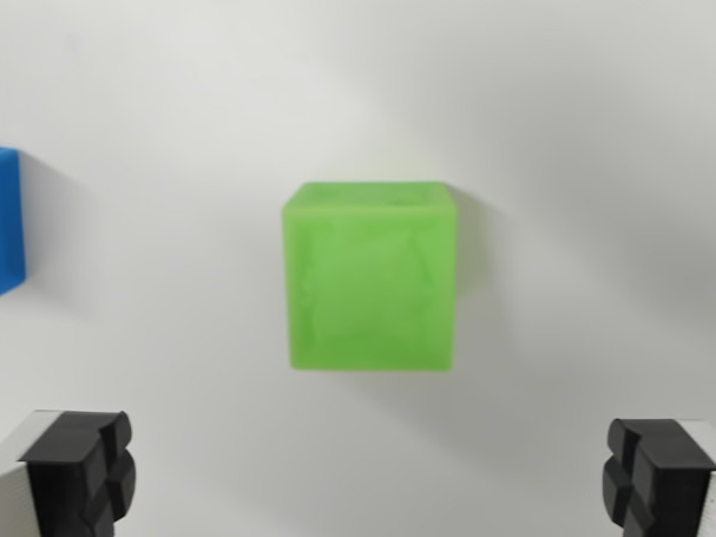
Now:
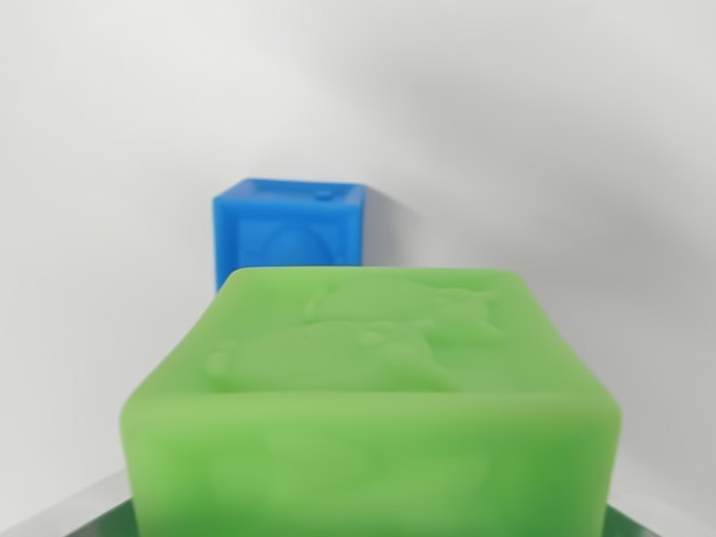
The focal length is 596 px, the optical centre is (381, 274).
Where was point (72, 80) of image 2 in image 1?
out of view
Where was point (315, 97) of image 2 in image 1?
out of view
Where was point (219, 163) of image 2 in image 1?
out of view
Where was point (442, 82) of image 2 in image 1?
[100, 31]
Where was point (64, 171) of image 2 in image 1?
out of view
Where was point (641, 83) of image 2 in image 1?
[337, 50]
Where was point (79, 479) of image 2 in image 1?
out of view
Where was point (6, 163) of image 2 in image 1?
out of view
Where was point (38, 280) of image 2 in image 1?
out of view
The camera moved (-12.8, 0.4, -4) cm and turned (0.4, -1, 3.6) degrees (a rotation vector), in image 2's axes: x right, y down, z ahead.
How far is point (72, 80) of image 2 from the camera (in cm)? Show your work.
In image 1: out of view, so can't triangulate
Depth by eye ≈ 25.6 cm
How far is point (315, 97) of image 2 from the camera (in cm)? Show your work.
In image 1: out of view, so can't triangulate
Depth by eye ≈ 25.8 cm
